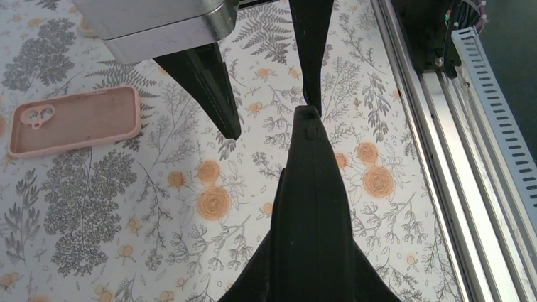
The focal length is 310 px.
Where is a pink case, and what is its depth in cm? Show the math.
Location: (74, 121)
Endpoints: (10, 133), (140, 110)
Apparent span = √((140 - 10)² + (133 - 110)²) = 132 px
Physical span ≈ 15.9 cm
Distance = focal length × physical span / apparent span = 310 × 15.9 / 132 = 37.3 cm
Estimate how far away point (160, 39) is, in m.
0.101
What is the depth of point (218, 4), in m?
0.094
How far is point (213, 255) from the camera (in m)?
0.342
